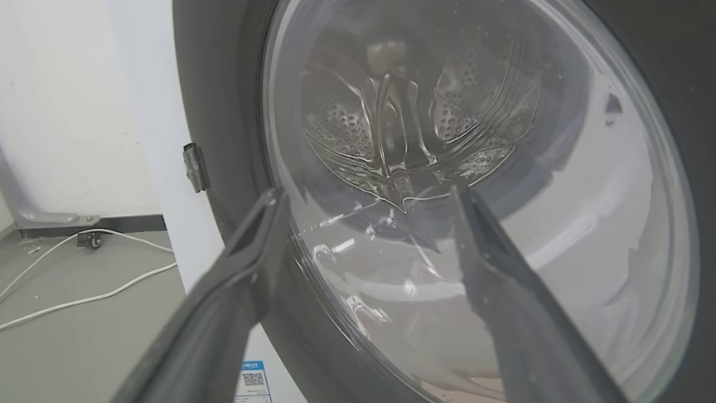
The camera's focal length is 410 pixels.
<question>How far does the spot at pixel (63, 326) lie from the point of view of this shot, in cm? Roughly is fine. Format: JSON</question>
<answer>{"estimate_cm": 88}</answer>
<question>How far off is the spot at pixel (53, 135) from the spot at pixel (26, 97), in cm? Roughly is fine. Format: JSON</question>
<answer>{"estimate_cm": 11}</answer>
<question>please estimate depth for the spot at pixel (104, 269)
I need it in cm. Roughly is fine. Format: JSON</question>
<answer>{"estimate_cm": 104}</answer>
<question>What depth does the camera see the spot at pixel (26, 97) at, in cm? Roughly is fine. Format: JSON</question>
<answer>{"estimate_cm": 99}</answer>
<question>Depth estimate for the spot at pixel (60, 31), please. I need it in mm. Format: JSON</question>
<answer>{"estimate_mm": 915}</answer>
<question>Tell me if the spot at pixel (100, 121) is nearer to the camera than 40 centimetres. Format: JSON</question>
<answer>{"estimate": false}</answer>
